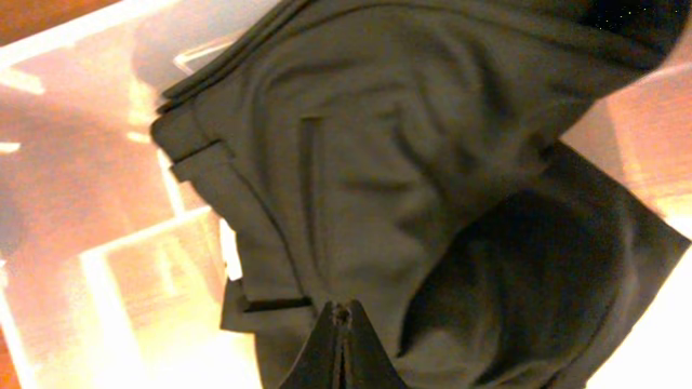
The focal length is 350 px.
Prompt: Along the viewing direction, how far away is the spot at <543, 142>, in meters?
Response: I'd say 0.213 m.

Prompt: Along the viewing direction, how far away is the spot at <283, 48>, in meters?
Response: I'd say 0.200 m.

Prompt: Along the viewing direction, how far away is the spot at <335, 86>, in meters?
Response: I'd say 0.211 m.

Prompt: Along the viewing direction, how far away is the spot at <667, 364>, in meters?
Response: I'd say 0.252 m.

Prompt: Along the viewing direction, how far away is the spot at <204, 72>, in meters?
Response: I'd say 0.208 m.

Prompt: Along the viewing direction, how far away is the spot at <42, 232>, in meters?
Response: I'd say 0.306 m.

